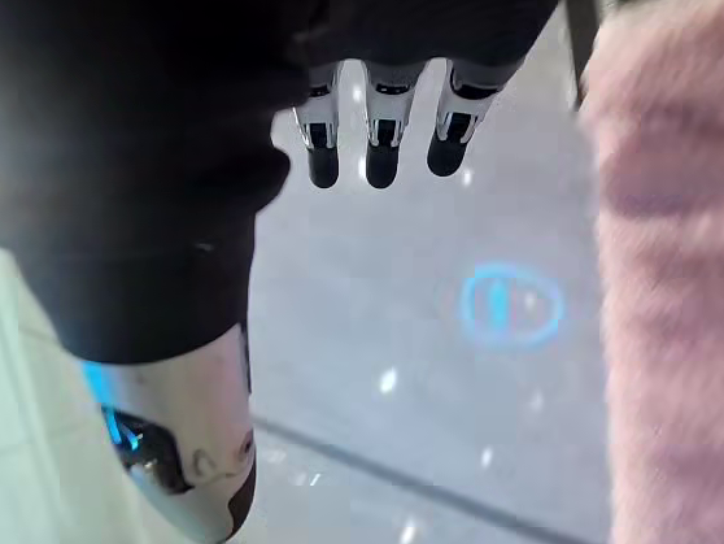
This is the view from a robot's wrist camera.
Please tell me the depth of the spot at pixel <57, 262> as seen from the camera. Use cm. 4.7 centimetres.
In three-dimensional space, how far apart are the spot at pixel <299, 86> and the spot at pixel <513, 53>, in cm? 4.5 centimetres.
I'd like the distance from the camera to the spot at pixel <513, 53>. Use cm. 7.2 centimetres.
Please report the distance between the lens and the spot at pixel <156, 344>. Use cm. 5.8 centimetres.
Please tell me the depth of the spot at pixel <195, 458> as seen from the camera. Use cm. 6.4 centimetres.
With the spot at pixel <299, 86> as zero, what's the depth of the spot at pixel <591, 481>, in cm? 15.6 centimetres.
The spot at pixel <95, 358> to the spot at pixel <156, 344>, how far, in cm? 0.8 centimetres.
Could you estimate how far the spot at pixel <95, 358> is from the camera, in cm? 5.5 centimetres.
